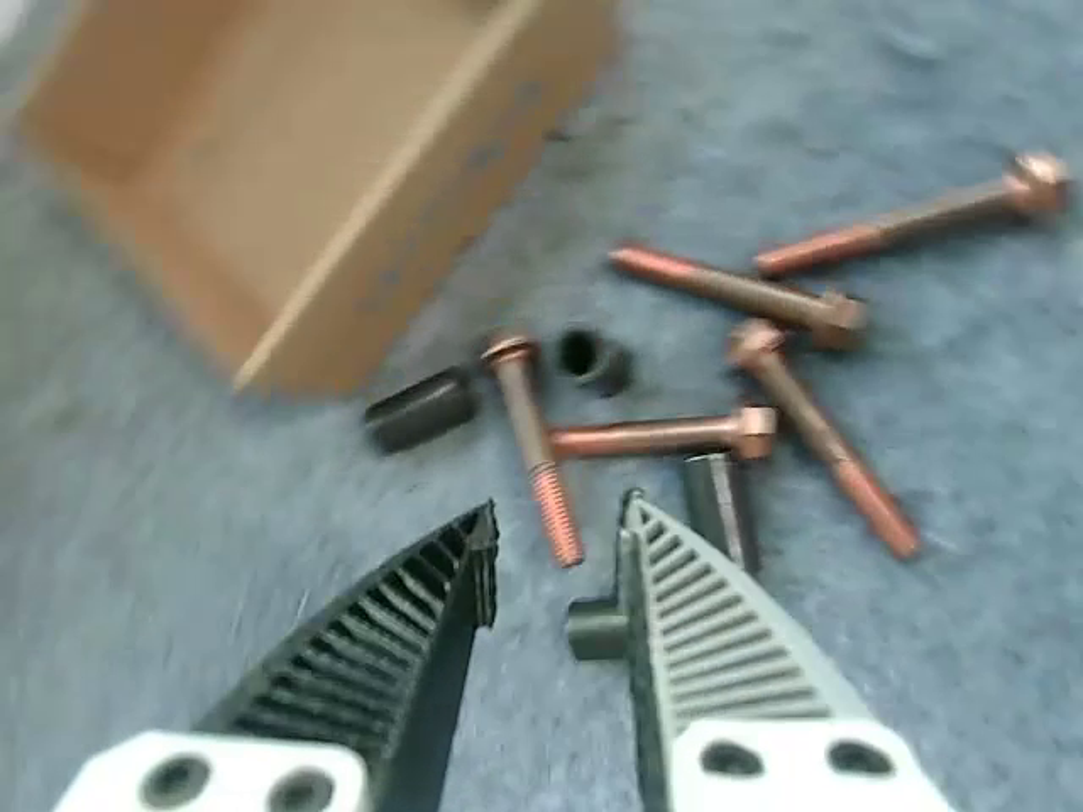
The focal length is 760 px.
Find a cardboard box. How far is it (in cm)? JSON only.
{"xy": [291, 159], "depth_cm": 29.1}
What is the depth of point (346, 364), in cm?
25.3
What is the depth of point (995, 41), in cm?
20.7
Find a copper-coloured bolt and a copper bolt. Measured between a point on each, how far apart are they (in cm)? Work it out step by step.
Copper-coloured bolt: pixel (836, 320), depth ≈ 20.4 cm
Copper bolt: pixel (757, 339), depth ≈ 21.1 cm
Offset across the image ≈ 2.0 cm
Depth offset = 21.1 - 20.4 = 0.7 cm
Distance = sqrt(offset across the image^2 + depth offset^2) = sqrt(2.0^2 + 0.7^2) = 2.1 cm
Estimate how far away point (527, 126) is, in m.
0.236
